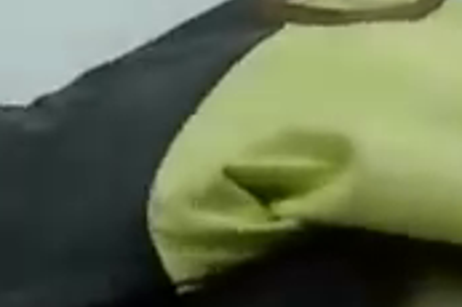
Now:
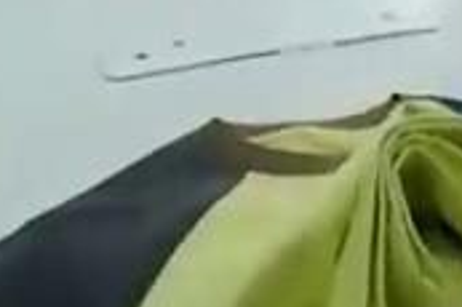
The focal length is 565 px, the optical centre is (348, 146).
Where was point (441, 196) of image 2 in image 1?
moved
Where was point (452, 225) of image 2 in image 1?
moved
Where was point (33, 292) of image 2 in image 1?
[88, 124]
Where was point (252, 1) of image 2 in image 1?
out of view
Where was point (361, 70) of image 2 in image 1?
out of view
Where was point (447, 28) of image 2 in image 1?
out of view
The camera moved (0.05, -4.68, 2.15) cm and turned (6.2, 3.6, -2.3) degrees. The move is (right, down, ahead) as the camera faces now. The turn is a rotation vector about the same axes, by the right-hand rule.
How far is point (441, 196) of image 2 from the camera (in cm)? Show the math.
Match in image 1: it moved, so can't triangulate
Depth ≈ 19.5 cm
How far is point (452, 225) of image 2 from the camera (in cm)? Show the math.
Match in image 1: it moved, so can't triangulate
Depth ≈ 19.7 cm
